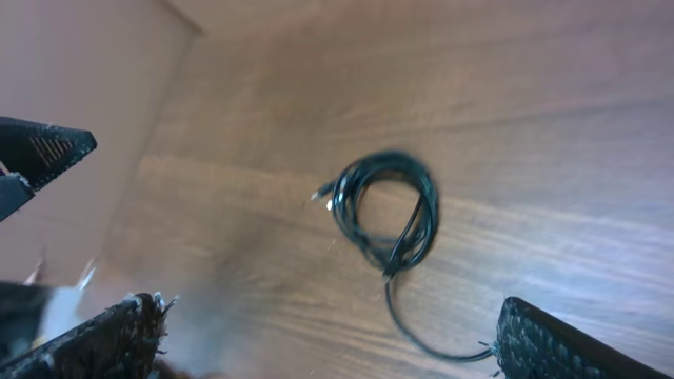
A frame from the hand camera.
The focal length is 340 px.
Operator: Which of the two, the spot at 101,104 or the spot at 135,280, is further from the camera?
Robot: The spot at 101,104
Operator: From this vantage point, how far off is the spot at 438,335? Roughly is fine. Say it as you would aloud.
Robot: Thirty-five centimetres
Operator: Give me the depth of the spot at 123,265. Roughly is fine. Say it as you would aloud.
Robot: Seventy-eight centimetres
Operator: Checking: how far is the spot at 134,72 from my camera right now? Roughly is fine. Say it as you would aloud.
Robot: Eighty-nine centimetres
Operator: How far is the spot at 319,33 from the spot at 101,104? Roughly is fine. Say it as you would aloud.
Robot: Fifty-nine centimetres
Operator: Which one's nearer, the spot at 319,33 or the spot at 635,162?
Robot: The spot at 635,162
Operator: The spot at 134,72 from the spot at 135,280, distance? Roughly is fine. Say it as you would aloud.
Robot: Fifty-four centimetres
